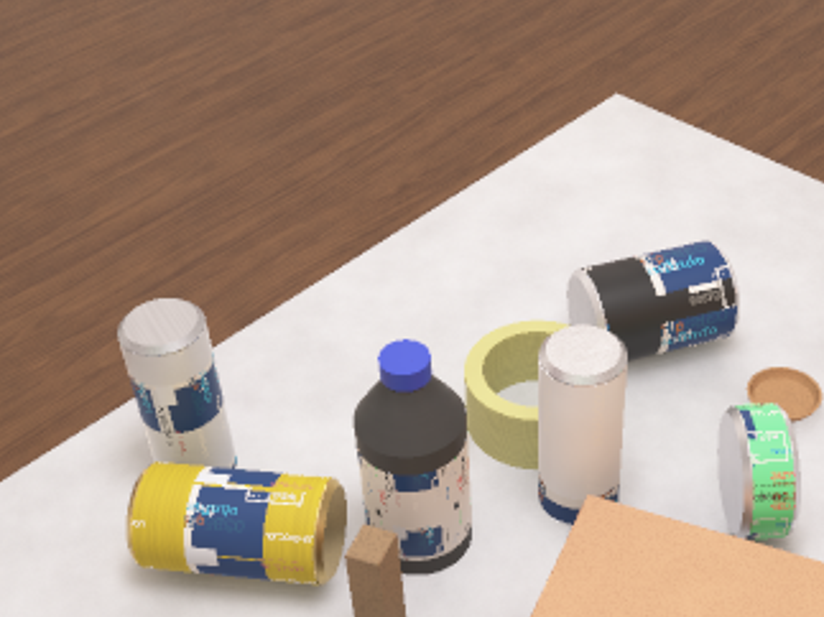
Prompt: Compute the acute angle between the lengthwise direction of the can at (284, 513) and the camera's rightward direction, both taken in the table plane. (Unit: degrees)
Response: 11°

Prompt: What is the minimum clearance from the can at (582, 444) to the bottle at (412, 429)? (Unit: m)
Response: 0.05 metres

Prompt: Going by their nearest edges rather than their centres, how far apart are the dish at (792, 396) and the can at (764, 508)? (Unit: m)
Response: 0.05 metres

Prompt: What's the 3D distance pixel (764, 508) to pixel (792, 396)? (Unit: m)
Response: 0.17 metres

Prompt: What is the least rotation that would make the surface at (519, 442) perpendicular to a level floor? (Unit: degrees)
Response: 0°

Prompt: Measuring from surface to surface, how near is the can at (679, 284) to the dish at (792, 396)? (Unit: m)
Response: 0.04 metres

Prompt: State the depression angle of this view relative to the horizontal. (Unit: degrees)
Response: 40°

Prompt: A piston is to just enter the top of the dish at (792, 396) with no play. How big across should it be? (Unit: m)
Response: 0.05 metres

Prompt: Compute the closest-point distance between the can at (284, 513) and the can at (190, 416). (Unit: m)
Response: 0.01 metres

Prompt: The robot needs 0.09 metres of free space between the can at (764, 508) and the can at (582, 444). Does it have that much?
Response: nope

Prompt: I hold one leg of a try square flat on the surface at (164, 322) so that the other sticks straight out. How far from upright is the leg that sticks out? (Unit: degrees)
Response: 0°

